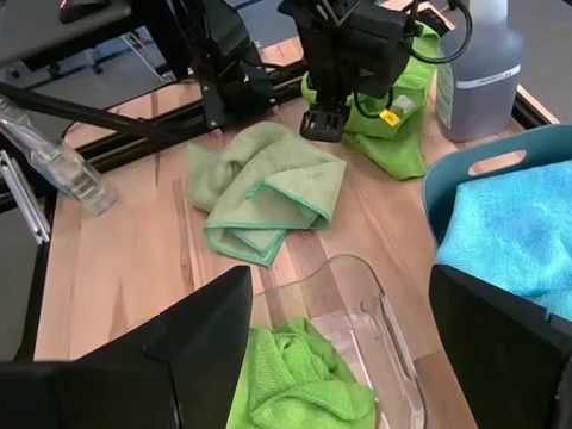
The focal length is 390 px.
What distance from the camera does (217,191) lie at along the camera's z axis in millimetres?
581

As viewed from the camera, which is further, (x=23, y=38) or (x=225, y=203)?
(x=23, y=38)

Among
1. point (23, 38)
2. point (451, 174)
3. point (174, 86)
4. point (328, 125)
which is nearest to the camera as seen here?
point (451, 174)

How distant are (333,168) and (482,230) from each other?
0.216 meters

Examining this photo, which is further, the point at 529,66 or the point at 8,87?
the point at 529,66

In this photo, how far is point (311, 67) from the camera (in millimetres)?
469

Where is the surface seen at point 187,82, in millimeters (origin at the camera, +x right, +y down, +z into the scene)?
(-199, -268, 798)

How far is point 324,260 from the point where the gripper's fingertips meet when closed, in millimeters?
382

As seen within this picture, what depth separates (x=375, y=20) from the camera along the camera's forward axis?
1.250 ft

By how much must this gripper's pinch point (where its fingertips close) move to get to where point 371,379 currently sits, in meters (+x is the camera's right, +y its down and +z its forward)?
(0.071, 0.152, 0.286)

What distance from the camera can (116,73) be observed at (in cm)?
268.8

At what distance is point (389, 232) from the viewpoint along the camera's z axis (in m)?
0.484

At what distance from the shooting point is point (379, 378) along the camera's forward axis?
15.45 inches

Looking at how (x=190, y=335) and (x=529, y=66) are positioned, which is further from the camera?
(x=529, y=66)

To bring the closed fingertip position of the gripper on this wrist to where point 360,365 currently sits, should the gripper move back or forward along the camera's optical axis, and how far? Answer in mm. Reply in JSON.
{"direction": "forward", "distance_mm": 296}

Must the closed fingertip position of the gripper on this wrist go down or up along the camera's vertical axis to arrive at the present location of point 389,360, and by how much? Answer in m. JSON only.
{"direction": "down", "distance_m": 0.135}

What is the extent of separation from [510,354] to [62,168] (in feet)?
2.028

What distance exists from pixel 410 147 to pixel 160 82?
2.273 meters

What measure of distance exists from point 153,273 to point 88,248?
135 mm

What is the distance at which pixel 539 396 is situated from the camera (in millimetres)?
61

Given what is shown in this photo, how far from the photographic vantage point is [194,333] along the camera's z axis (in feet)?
0.225

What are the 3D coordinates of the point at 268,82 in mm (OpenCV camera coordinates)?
(-29, -229, 673)

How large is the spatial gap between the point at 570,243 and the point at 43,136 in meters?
0.623

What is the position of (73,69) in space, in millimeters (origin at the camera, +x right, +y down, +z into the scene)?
(-1533, -1048, 2872)

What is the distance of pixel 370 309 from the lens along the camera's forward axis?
0.436 meters

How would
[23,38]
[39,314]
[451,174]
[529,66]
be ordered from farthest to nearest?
[529,66] → [23,38] → [39,314] → [451,174]

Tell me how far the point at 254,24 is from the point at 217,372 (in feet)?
9.210
